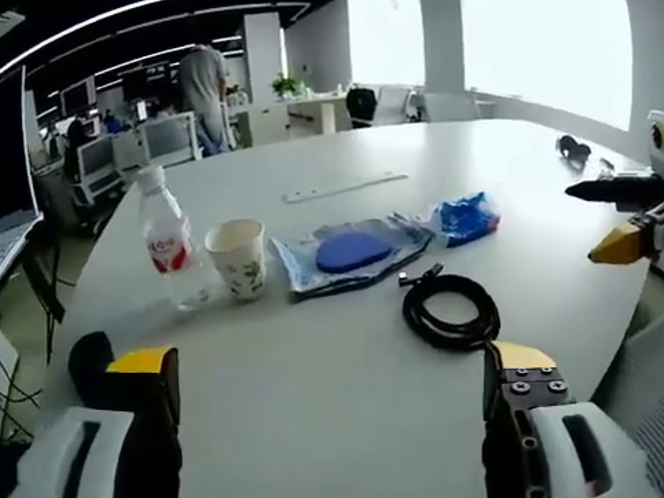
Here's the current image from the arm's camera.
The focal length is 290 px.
### In a horizontally flipped, selfie-style version of this photo, is the bottle located at (176, 259) on the left or right?
right

### If this photo were rotated 180 degrees, would the bottle located at (176, 259) end up right of centre?
yes

